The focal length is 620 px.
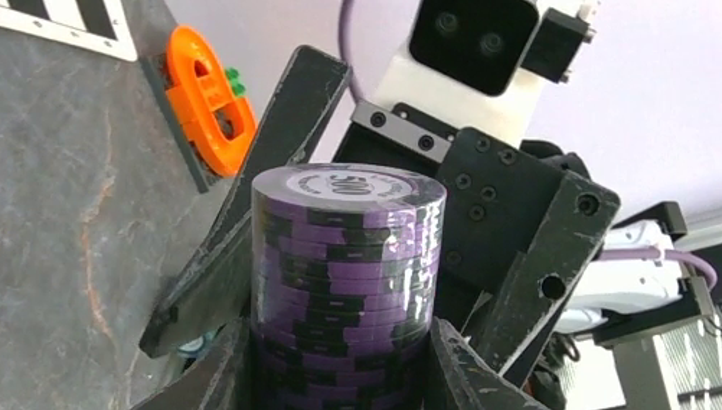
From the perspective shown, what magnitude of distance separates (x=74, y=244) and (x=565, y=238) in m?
0.318

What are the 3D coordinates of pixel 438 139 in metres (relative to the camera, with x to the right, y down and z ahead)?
(0.029, -0.024, 0.234)

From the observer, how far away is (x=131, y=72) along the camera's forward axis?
526 mm

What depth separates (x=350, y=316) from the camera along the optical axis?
0.382 ft

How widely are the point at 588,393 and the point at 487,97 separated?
3444 mm

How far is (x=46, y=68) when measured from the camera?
16.71 inches

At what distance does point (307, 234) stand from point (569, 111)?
2.101ft

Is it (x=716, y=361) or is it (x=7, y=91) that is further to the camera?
(x=716, y=361)

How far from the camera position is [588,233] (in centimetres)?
20.5

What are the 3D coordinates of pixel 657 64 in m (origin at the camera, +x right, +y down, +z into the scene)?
(0.309, -0.145, 0.663)

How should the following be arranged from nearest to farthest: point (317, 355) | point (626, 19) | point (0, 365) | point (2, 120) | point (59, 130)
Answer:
point (317, 355) < point (0, 365) < point (2, 120) < point (59, 130) < point (626, 19)

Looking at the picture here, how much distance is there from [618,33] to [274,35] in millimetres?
352

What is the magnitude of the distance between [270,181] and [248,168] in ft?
0.246

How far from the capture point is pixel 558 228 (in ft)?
0.672

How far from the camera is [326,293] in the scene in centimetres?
11.5

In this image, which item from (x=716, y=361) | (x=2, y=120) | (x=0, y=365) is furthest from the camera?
(x=716, y=361)

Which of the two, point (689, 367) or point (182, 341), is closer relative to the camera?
point (182, 341)

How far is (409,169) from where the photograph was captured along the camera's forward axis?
0.791 ft

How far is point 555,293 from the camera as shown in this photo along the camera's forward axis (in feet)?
0.644

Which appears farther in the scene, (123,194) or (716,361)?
(716,361)

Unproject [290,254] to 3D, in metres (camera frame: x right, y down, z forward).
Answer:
(-0.013, 0.009, 0.116)

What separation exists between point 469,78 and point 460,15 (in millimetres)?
25

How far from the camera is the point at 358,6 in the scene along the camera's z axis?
25.50 inches
